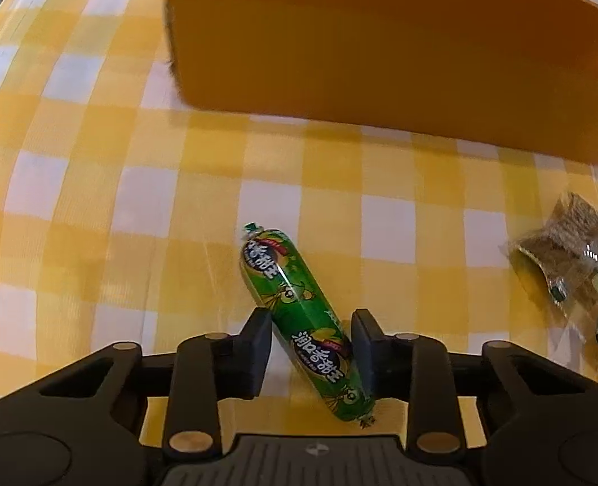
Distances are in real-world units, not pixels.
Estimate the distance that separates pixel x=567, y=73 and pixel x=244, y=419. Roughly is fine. 0.21 m
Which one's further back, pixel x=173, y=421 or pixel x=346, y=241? pixel x=346, y=241
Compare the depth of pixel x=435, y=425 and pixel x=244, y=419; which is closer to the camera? pixel x=435, y=425
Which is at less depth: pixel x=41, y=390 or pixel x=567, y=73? pixel x=41, y=390
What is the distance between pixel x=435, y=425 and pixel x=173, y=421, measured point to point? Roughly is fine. 0.05 m
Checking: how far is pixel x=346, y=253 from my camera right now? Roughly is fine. 0.19 m
